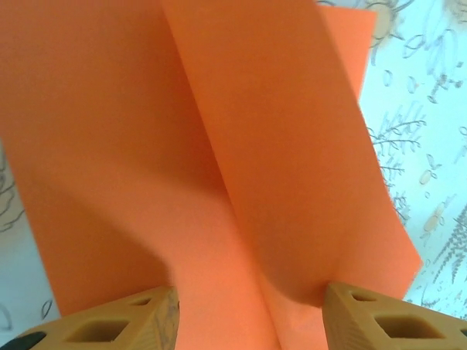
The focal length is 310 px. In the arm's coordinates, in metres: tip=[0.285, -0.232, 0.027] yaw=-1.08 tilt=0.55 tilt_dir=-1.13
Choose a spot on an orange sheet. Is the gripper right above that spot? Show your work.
Orange sheet: pixel (119, 179)
Spot straight below the gripper: (229, 272)
Error right in the picture ≈ -0.027 m
Error up in the picture ≈ 0.043 m
Picture right, in the arm's axes = (cos(yaw), sin(yaw)) = (cos(-1.08), sin(-1.08)) = (0.471, -0.882)
Picture up, in the arm's axes = (-sin(yaw), cos(yaw)) = (0.882, 0.471)
Move = error right × picture right + error up × picture up = -0.027 × (0.471, -0.882) + 0.043 × (0.882, 0.471) = (0.025, 0.044) m
New position = tip + move = (0.285, -0.232) + (0.025, 0.044) = (0.310, -0.188) m
Distance to move = √(0.025² + 0.044²) = 0.051 m
Lined up (within 0.02 m)? 0.051 ≥ 0.02, so no
